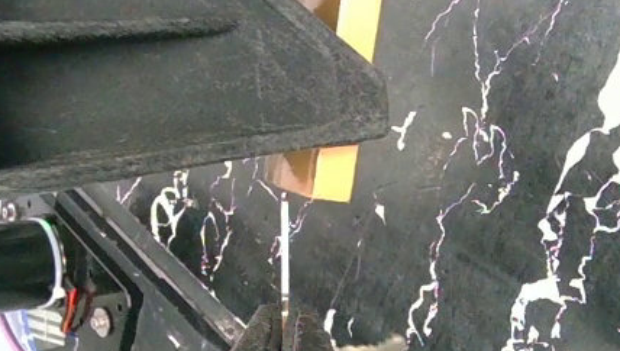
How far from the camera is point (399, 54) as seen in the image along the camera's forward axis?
252 mm

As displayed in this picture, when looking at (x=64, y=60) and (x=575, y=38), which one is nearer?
(x=64, y=60)

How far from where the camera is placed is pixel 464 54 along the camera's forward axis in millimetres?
233

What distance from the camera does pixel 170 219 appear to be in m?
0.36

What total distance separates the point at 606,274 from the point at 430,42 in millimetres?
105

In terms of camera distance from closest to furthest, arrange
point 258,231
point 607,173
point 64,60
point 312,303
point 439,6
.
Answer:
1. point 64,60
2. point 607,173
3. point 439,6
4. point 312,303
5. point 258,231

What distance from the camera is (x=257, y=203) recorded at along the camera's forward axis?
31.2cm

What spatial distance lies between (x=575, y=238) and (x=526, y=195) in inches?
0.88

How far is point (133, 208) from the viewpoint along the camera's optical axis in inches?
15.38

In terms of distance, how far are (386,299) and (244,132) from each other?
160mm

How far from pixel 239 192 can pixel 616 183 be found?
0.18 meters

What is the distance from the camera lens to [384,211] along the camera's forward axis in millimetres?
259

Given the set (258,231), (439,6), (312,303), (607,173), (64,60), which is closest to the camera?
(64,60)

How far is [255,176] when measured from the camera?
312 millimetres

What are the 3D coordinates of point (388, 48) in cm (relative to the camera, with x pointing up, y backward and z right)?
(5.0, -25.6, 3.1)

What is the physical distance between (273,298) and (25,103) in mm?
216

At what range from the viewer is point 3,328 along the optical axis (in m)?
0.53

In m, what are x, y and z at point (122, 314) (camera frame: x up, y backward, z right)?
(-0.089, -0.398, -0.121)

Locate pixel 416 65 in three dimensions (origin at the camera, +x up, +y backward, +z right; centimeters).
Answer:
(4.1, -24.7, 4.1)

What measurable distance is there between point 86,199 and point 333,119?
350 millimetres

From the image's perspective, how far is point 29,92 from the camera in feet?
0.34

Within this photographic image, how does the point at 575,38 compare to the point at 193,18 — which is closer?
the point at 193,18
